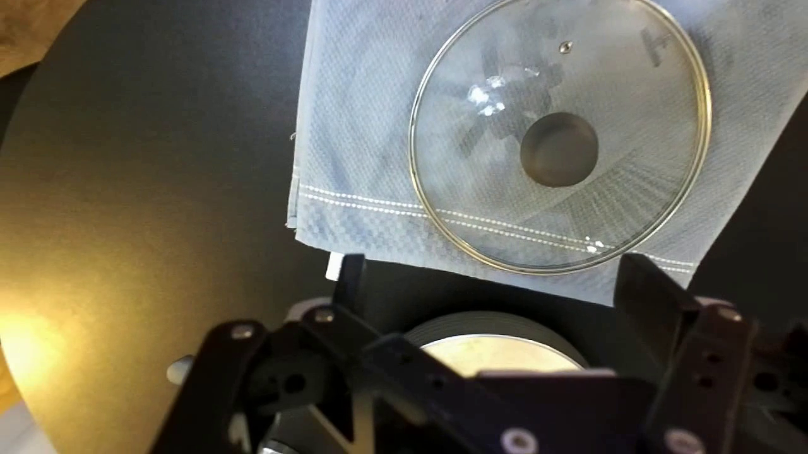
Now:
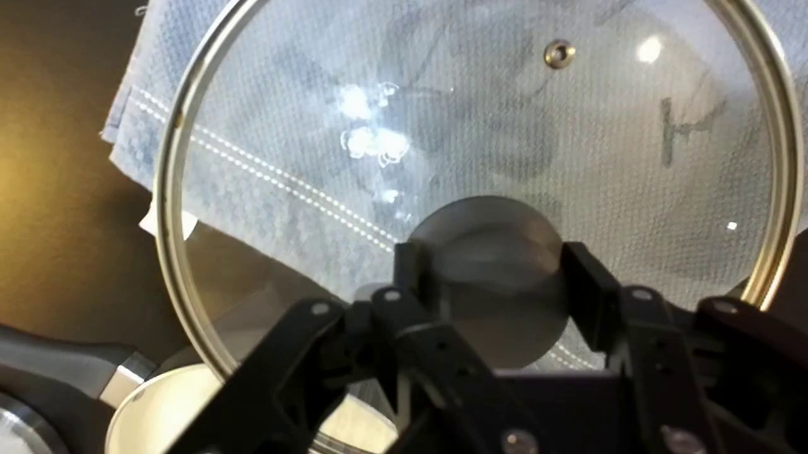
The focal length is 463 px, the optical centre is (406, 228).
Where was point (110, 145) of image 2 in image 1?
[294, 230]
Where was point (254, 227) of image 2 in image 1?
[404, 250]
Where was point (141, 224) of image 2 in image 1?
[327, 276]
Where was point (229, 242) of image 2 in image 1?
[389, 266]
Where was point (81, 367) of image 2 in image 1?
hidden
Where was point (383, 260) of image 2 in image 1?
[500, 241]
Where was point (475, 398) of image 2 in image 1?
on the gripper
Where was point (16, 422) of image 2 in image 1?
[273, 452]
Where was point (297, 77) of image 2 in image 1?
[405, 139]
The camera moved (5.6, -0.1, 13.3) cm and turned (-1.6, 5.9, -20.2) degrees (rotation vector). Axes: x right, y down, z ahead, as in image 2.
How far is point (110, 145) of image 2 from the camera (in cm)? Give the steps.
Match in image 1: (294, 230)
Lens distortion: small
Without the rotation = (294, 230) rotated by (1.6, -5.9, 20.2) degrees = (252, 169)
Shift in x = 252 - 110 = 142 px
Pixels from centre = 252 - 406 = -154 px
Depth = (focal length * move right - pixels from centre * move ahead) / shift = (463 * 5.6 - (-154) * 13.3) / 142 = (2592.8 - (-2048.2)) / 142 = 4641 / 142 = 32.7 cm
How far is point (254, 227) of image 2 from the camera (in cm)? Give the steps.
Match in image 1: (404, 250)
Lens distortion: small
Without the rotation = (404, 250) rotated by (1.6, -5.9, 20.2) degrees = (352, 227)
Shift in x = 352 - 254 = 98 px
Pixels from centre = 352 - 406 = -54 px
Depth = (focal length * move right - pixels from centre * move ahead) / shift = (463 * 5.6 - (-54) * 13.3) / 98 = (2592.8 - (-718.2)) / 98 = 3311 / 98 = 33.8 cm
